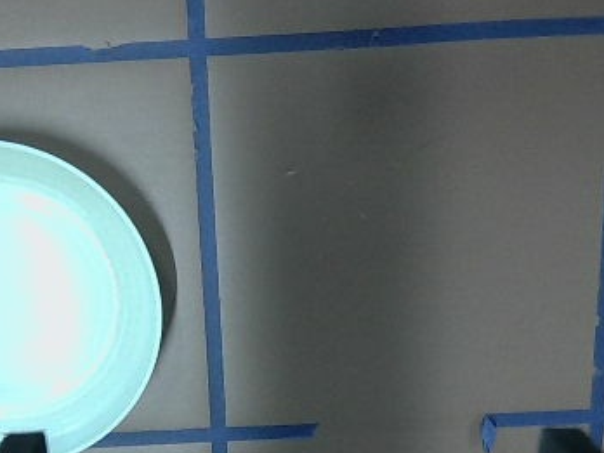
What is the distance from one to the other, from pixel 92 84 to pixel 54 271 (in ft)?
0.368

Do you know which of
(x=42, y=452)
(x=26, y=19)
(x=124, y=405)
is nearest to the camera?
(x=42, y=452)

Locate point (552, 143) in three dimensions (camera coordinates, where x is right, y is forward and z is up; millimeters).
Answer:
(144, 483, 48)

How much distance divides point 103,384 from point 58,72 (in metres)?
0.186

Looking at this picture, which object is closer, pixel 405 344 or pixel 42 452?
pixel 42 452

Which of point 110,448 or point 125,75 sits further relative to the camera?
point 110,448

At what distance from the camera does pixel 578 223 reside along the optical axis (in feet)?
1.624

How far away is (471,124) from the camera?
1.564ft

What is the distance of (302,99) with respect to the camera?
0.466 metres

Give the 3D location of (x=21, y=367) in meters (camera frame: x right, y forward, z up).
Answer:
(-0.171, 0.480, -0.086)

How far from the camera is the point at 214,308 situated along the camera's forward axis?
48.9 cm

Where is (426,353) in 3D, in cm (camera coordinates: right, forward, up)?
(7.6, 50.6, -7.8)

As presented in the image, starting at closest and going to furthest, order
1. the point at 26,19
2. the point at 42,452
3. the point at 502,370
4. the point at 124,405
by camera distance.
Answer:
the point at 42,452
the point at 26,19
the point at 124,405
the point at 502,370

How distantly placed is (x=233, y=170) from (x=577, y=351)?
23.9 centimetres

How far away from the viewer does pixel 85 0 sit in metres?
0.444

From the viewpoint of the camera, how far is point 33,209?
1.511 ft

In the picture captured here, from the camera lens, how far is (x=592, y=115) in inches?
18.96

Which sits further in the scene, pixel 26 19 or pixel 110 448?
pixel 110 448

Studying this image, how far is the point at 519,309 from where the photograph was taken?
50.4cm

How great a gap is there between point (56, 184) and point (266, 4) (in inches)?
6.10

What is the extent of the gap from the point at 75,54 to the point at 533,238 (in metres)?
0.287

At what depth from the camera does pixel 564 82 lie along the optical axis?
0.476m

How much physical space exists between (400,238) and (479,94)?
0.307ft
